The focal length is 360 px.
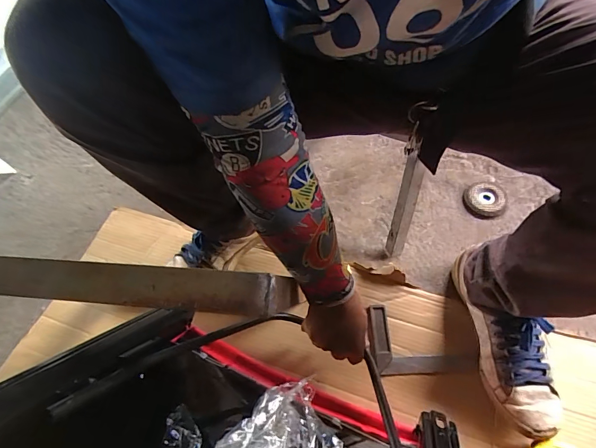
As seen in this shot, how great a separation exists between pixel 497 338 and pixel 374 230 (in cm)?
28.3

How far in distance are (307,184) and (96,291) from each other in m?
0.213

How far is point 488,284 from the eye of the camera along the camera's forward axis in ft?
1.635

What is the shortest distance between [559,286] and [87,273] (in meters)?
0.486

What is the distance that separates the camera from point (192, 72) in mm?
242

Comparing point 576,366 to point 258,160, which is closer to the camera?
point 258,160

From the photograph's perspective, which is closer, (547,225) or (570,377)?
(547,225)

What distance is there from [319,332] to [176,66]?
1.232 feet

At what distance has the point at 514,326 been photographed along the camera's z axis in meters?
0.520

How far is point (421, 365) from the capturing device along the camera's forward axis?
588 millimetres

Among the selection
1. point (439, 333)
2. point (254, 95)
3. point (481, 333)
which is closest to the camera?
point (254, 95)

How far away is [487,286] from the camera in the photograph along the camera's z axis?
498 millimetres

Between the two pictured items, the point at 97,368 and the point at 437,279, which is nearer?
the point at 97,368

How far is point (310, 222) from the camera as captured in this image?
0.362 metres

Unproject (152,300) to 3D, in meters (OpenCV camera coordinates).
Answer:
(-0.128, 0.067, 0.318)

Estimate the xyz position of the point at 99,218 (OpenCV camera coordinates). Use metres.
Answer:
(-0.431, -0.012, 0.786)

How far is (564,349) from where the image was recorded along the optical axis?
0.587 m

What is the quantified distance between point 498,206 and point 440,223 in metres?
0.122

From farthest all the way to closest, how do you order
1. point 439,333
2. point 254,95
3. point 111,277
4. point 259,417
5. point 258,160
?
point 439,333
point 259,417
point 111,277
point 258,160
point 254,95

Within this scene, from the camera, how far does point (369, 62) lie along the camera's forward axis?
0.360m

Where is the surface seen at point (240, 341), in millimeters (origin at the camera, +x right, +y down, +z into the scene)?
(-97, 198, 610)

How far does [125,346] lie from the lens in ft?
1.259

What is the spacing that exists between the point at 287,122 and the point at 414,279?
1.500 ft
